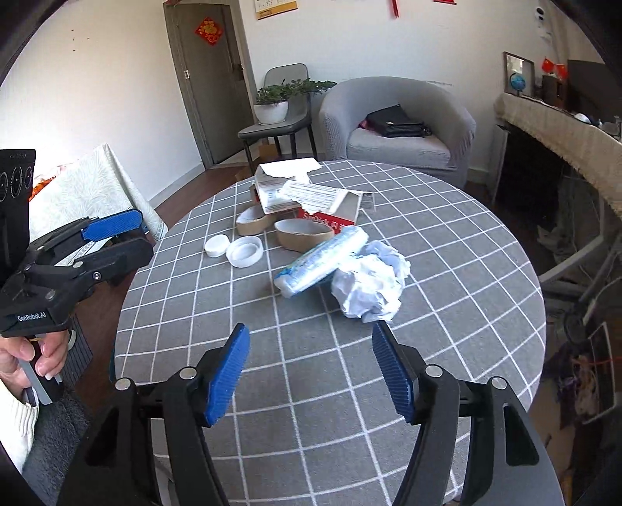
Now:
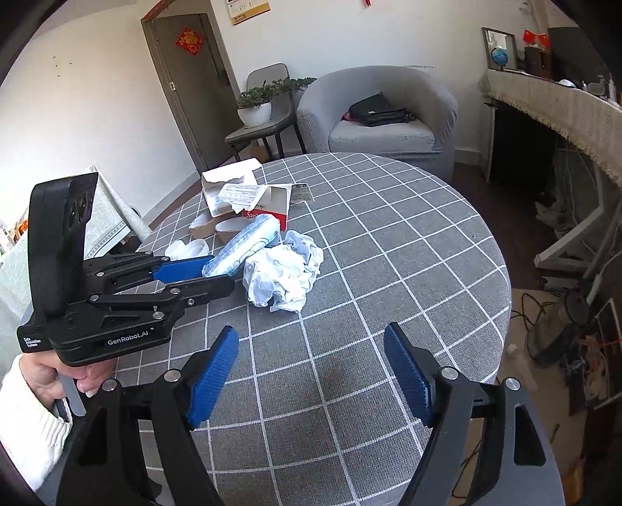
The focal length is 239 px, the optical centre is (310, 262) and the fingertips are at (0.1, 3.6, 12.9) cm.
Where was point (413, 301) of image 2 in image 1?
[481, 314]
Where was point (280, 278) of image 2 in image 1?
[382, 290]
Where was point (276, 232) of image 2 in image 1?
[366, 242]
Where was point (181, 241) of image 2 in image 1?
[225, 236]
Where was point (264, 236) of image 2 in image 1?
[357, 243]
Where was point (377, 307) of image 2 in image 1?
[455, 319]
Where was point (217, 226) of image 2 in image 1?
[276, 225]
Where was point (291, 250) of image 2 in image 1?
[380, 261]
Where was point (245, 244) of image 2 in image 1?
[340, 250]
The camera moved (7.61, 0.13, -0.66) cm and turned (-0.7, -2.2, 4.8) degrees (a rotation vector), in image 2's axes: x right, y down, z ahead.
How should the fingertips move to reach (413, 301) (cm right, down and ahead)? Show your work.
Match in image 1: (481, 314)
Lens distortion: too large to triangulate
Depth ≈ 15.7 cm
Right of the camera ≈ 7.3 cm
Down from the camera ≈ 2.8 cm
Offset = (right, down, depth) - fingertips = (7.3, 2.8, 15.7) - (0.1, 3.6, 12.9) = (7.2, -0.8, 2.8) cm
Between the fingers? no
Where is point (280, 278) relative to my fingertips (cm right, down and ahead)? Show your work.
Match in image 1: (382, 290)
Lens distortion: small
Corrected for the turn = (382, 290) rotated by (0.7, 2.2, -4.8) degrees = (394, 281)
Parallax in x = 394 - 280 = 114 px
Pixels from centre = 394 - 310 = 84 px
Depth = (focal length · move right - pixels from centre · move ahead) / parallax = (239 · 7.61 - 84 · (-0.66)) / 114 = (1818.79 - (-55.44)) / 114 = 1874.23 / 114 = 16.4 cm
Right of the camera = (x - centre x) · depth / focal length = (280 - 310) · 16.4 / 239 = -2.1 cm
Down from the camera = (y - centre y) · depth / focal length = (278 - 262) · 16.4 / 239 = 1.1 cm
Offset = (right, down, depth) - fingertips = (-2.1, 1.1, 16.4) - (0.1, 3.6, 12.9) = (-2.2, -2.5, 3.5) cm
Between the fingers? no
